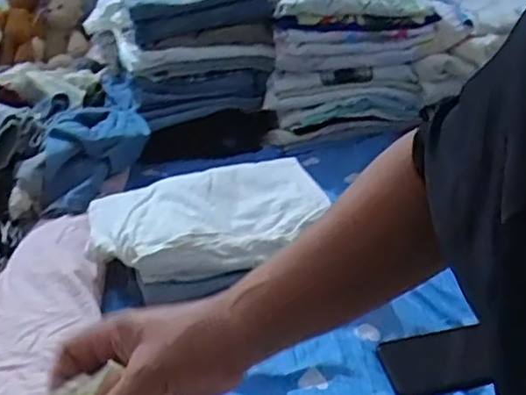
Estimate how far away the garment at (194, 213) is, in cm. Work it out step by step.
Endpoints: (88, 250), (329, 199)
Physical size: about 32.7 cm
Apparent size = sqrt((329 - 88)^2 + (250 - 199)^2) = 246 px
Focal length: about 670 px
Depth = focal length * physical size / apparent size = 670 * 32.7 / 246 = 89.1 cm
